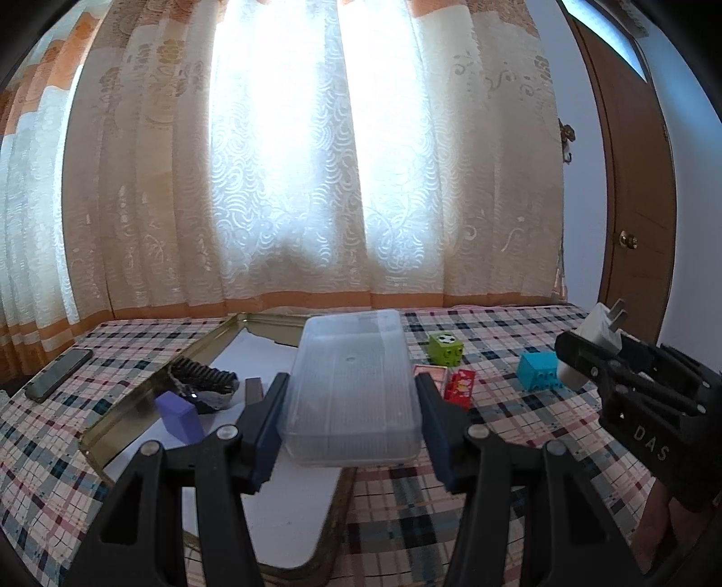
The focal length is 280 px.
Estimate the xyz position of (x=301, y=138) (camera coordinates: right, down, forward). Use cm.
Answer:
(-8.8, -28.9, 39.8)

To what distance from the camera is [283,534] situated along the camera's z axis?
12.4 cm

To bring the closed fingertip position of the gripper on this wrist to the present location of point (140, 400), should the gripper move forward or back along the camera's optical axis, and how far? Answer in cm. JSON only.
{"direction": "forward", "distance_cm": 5.6}

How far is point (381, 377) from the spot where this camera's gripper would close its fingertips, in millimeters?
28

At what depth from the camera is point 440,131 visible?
1.346 ft

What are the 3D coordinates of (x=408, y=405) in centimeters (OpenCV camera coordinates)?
(2.0, 3.5, 9.5)

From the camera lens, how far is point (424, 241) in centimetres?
47.4

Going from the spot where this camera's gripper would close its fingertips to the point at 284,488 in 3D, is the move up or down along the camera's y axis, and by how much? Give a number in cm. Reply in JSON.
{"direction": "down", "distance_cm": 9.2}

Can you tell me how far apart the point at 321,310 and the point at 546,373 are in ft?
1.279

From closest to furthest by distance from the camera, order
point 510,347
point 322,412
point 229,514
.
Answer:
point 229,514 < point 322,412 < point 510,347

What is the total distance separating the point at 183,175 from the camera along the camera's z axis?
376mm

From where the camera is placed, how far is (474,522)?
43 millimetres

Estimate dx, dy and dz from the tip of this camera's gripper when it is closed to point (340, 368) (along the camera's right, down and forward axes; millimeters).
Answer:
(-5, -10, -19)

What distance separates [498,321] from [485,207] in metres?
0.218

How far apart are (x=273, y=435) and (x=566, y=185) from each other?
0.816 meters

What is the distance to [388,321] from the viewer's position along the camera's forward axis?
0.138 meters

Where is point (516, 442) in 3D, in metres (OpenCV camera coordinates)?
(0.148, 0.121, 0.196)

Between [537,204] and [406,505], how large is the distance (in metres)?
0.587

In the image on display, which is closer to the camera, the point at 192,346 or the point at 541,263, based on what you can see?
the point at 192,346

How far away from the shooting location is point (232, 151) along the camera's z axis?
0.379 metres

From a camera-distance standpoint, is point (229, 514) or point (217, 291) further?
point (217, 291)

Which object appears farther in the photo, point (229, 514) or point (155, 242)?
point (155, 242)

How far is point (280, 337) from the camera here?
36.7 centimetres

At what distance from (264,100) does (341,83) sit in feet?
0.453

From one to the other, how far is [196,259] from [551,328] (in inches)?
26.78

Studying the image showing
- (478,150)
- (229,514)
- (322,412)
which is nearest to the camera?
(229,514)

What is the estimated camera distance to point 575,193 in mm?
519
